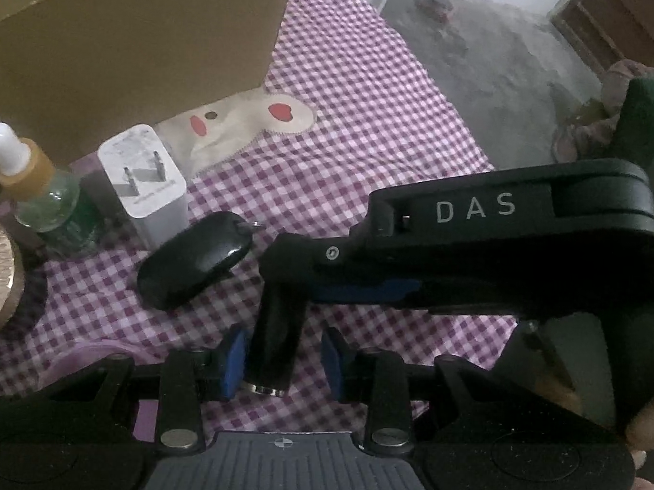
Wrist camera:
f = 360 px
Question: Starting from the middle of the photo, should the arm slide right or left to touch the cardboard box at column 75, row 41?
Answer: Left

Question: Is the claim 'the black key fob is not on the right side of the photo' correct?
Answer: Yes

